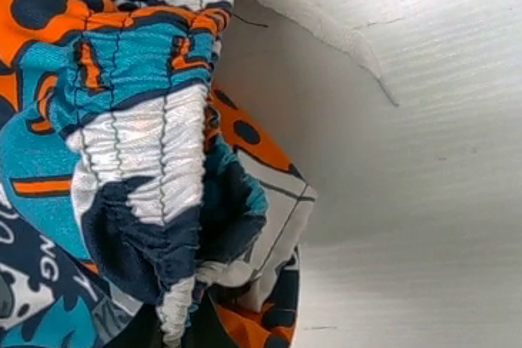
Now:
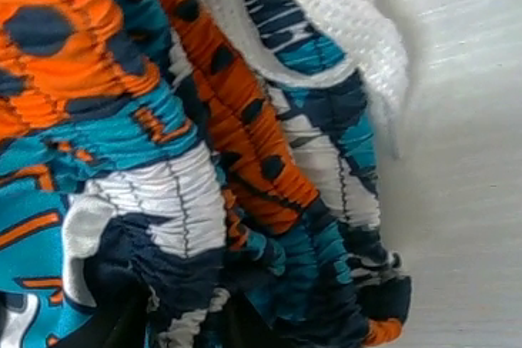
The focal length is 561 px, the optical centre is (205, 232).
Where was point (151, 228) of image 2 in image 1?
moved
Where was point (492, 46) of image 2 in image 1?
[424, 119]
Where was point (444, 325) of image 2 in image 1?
[399, 276]
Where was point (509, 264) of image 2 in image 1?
[433, 235]
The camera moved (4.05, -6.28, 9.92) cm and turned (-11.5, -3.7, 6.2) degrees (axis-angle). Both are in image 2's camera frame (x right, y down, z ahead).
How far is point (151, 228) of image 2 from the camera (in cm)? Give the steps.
Same point in image 1: it moved, so can't triangulate
Depth by eye ≈ 11.4 cm
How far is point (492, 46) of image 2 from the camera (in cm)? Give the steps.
Same point in image 1: (424, 119)
Lens distortion: small
Without the rotation = (424, 119) rotated by (11.5, 3.7, -6.2) degrees = (463, -38)
Shift in y = -38 - 46 = -84 px
Pixels from centre = -38 - 232 = -270 px
Depth = (focal length * move down - pixels from centre * move ahead) / shift = (561 * (-6.28) - (-270) * 9.92) / (-84) = (-3523.08 - (-2678.4)) / (-84) = -844.68 / (-84) = 10.1 cm
